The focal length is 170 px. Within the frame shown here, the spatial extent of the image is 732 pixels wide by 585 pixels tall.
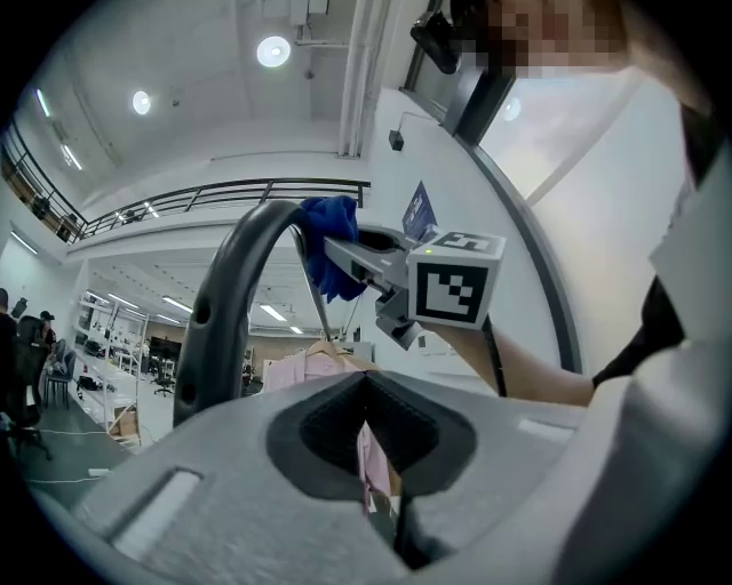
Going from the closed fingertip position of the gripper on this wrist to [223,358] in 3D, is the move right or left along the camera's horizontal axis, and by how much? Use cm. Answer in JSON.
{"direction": "left", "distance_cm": 5.8}

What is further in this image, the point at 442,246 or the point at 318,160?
the point at 318,160

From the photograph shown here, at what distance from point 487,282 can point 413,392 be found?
0.088 m

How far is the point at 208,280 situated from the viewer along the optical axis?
0.175 feet

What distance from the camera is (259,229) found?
0.246 ft

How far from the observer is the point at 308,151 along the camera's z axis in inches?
99.79

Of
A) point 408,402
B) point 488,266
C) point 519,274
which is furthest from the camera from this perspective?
point 519,274

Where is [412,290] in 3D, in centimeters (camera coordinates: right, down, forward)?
(3.7, 0.0, 13.5)

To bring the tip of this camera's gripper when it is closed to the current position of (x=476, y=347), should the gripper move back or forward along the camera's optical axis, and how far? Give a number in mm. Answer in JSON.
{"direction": "forward", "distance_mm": 63}

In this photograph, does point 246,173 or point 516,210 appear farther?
point 246,173

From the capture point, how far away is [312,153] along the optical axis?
256.7 cm

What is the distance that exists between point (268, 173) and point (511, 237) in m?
3.173

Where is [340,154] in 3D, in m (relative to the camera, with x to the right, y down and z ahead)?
(-0.461, -2.433, 2.608)

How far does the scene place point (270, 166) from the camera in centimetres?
229.4

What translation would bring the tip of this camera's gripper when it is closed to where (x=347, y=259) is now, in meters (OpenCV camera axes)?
(-0.028, -0.086, 0.074)

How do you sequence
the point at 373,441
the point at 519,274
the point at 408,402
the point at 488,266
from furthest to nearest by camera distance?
the point at 373,441
the point at 519,274
the point at 488,266
the point at 408,402

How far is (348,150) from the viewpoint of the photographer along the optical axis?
102.03 inches

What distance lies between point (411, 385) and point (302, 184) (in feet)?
8.758

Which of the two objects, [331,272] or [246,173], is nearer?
[331,272]

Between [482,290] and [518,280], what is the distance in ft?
1.548

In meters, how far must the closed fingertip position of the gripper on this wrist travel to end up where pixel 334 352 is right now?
0.680

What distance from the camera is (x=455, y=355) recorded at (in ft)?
1.604

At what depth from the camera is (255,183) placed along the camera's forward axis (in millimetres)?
1957

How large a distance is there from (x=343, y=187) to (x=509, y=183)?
2086 millimetres

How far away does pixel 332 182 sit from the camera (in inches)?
85.00

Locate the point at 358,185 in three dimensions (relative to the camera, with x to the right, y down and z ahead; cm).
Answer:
(-10.5, -146.9, 219.8)

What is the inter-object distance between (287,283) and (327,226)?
2.767 metres
